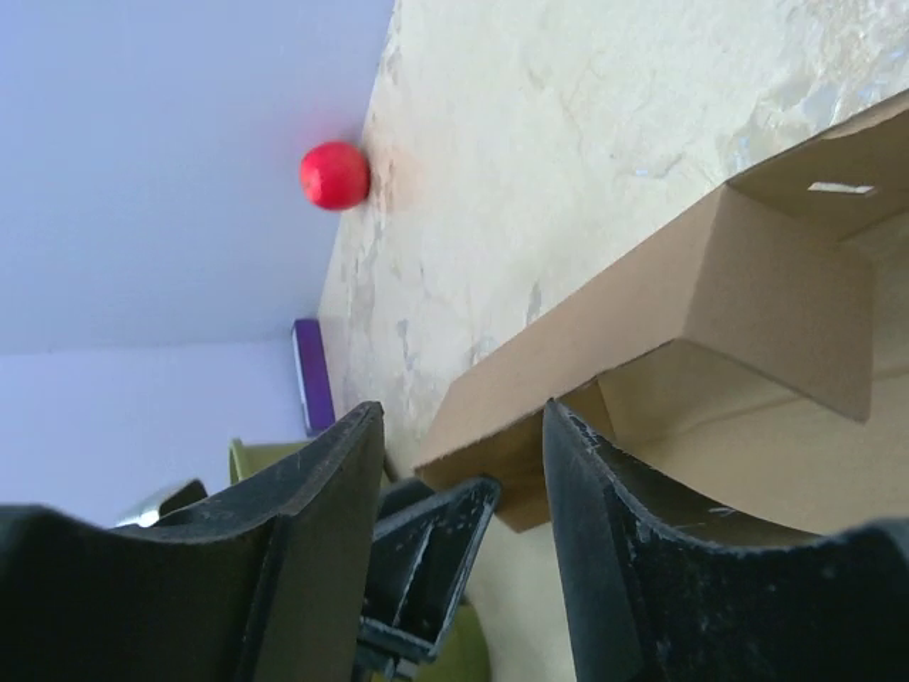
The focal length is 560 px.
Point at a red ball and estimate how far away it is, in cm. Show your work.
Position in the image: (333, 169)
Opposite edges: (300, 175), (368, 175)
Size in pixels = 368 - 300 = 68 px
Physical size ≈ 7.5 cm
Depth = focal length · physical size / size in pixels = 560 · 7.5 / 68 = 61.8 cm
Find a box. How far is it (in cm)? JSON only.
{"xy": [730, 348], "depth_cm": 12.3}
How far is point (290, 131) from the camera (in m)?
0.626
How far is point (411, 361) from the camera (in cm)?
57.5
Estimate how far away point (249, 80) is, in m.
0.560
